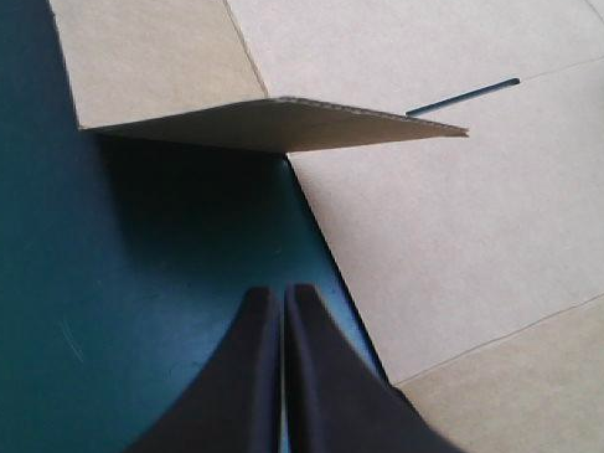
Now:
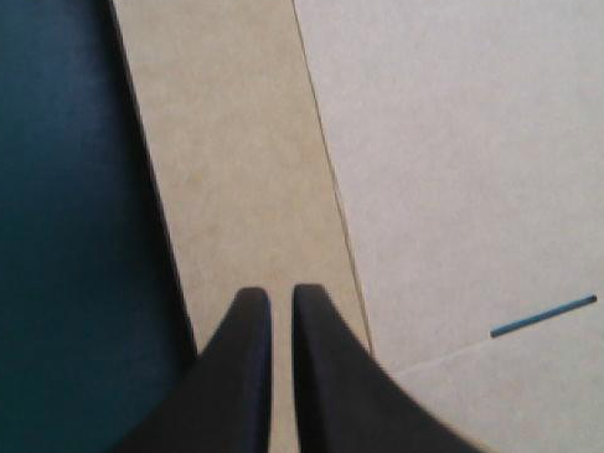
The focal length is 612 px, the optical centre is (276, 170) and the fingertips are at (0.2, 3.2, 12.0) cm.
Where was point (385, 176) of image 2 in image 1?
[275, 3]
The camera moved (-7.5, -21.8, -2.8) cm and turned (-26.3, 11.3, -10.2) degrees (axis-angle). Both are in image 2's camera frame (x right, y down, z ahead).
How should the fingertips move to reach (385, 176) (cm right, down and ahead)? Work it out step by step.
Same point in image 1: (275, 3)
Lens distortion: small
Corrected for the turn = (275, 3) rotated by (26.3, -11.3, 10.2) degrees = (203, -388)
Shift in y = -388 − 176 = -564 px
Pixels from centre = -388 − 170 = -558 px
Depth = (focal length × move down − pixels from centre × move ahead) ÷ shift = (612 × (-21.8) − (-558) × (-2.8)) ÷ (-564) = (-13341.6 − 1562.4) ÷ (-564) = -14904 ÷ (-564) = 26.4 cm
Right of the camera = (x − centre x) × depth ÷ focal length = (385 − 276) × 26.4 ÷ 612 = 4.7 cm
Down from the camera = (y − centre y) × depth ÷ focal length = (176 − 170) × 26.4 ÷ 612 = 0.3 cm
From the fingertips = (right, down, depth) − fingertips = (4.7, 0.3, 26.4) − (0.2, 3.2, 12.0) = (4.5, -2.9, 14.4) cm
Is that point where the fingertips would close? no
